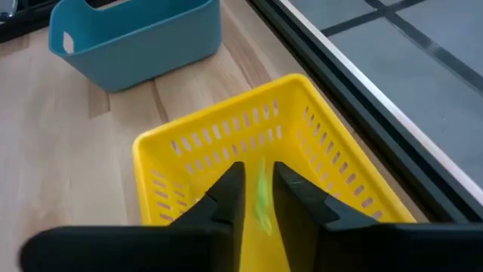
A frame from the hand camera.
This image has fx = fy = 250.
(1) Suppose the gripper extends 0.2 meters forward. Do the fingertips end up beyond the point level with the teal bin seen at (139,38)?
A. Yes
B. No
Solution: A. Yes
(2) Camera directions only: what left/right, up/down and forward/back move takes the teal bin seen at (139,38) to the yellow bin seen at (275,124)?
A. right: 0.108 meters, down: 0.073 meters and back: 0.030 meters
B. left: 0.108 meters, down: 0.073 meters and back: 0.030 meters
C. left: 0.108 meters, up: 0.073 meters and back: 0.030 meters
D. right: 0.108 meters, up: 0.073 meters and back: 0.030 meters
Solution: A. right: 0.108 meters, down: 0.073 meters and back: 0.030 meters
